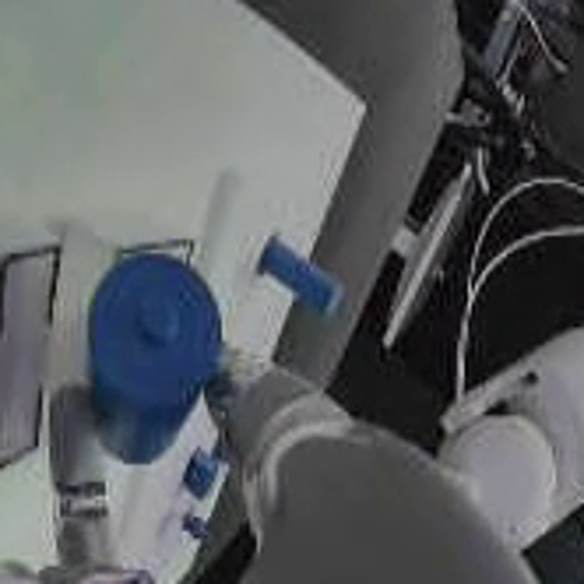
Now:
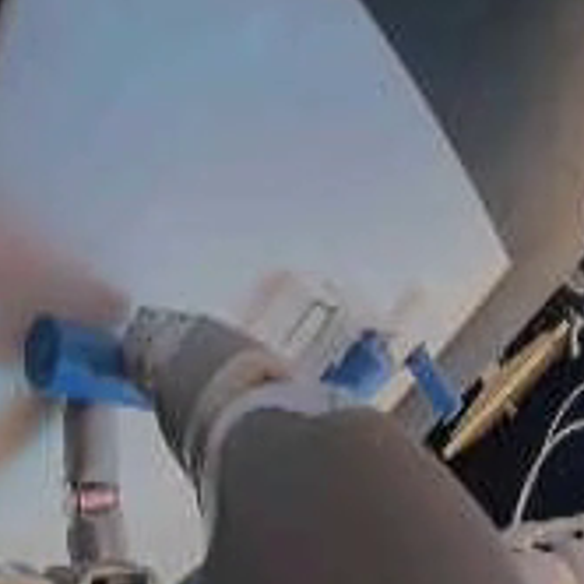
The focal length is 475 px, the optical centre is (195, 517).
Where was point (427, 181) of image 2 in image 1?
[151, 18]
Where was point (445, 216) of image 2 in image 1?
[218, 60]
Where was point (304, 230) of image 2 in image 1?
out of view
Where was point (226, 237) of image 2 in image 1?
out of view
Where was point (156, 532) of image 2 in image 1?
out of view
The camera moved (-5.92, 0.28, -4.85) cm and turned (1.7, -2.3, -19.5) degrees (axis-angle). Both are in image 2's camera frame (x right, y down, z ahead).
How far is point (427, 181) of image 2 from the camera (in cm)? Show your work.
In image 1: (151, 18)
Lens distortion: too large to triangulate
Depth ≈ 14.8 cm
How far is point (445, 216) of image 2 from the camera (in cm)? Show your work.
In image 1: (218, 60)
Lens distortion: too large to triangulate
Depth ≈ 17.6 cm
